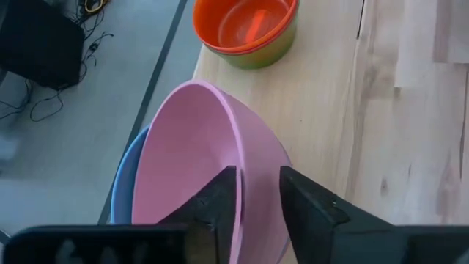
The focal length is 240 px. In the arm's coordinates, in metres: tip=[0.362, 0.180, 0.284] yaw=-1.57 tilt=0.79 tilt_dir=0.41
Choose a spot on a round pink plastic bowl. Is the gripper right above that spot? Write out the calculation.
Round pink plastic bowl: pixel (174, 168)
Going straight down, the gripper lands at: (316, 209)
Error right in the picture ~ -0.106 m
Error up in the picture ~ 0.028 m
Picture right, in the arm's axes = (cos(yaw), sin(yaw)) = (cos(-1.57), sin(-1.57)) = (0.001, -1.000)
Picture up, in the arm's axes = (-sin(yaw), cos(yaw)) = (1.000, 0.001)
Move = error right * picture right + error up * picture up = -0.106 * (0.001, -1.000) + 0.028 * (1.000, 0.001) = (0.028, 0.106) m
New position = tip + move = (0.362, 0.180) + (0.028, 0.106) = (0.390, 0.286) m
Distance to move = sqrt(0.028**2 + 0.106**2) = 0.110 m
Lined up (within 0.02 m)? 0.110 >= 0.02, so no
